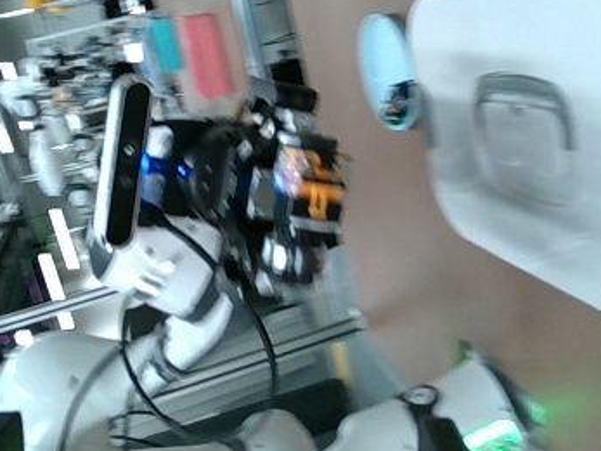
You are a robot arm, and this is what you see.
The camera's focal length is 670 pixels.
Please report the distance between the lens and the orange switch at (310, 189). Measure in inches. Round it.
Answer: Estimated at 17 inches.
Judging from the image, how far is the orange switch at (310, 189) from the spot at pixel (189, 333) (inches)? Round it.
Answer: They're about 8 inches apart.
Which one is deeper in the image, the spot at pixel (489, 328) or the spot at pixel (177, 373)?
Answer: Probably the spot at pixel (489, 328).
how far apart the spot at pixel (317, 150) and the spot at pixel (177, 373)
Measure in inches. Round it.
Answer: They're about 11 inches apart.
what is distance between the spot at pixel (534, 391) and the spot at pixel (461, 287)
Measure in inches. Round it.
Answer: Around 8 inches, point to point.
